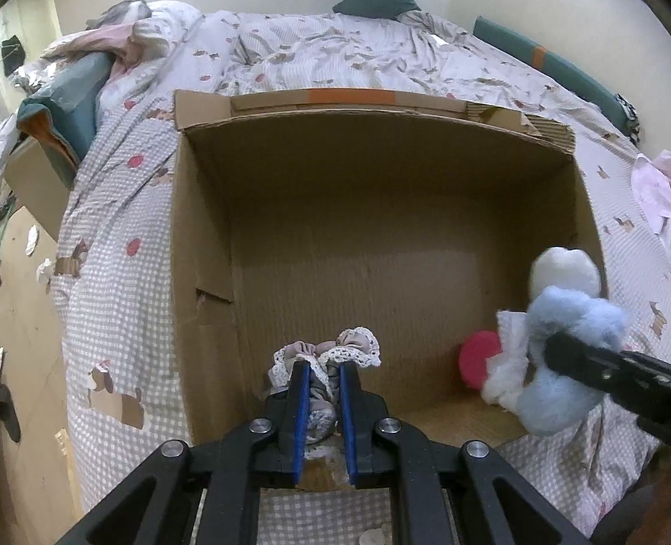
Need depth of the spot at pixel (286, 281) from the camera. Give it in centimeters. 22.0 centimeters
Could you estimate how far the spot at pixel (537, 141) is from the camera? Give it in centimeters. 15.6 centimeters
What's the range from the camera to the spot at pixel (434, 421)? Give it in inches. 6.6 inches
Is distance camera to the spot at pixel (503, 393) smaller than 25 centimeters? yes
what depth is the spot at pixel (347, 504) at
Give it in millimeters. 154 millimeters
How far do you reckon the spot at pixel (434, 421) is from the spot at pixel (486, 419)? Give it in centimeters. 3.6 centimeters
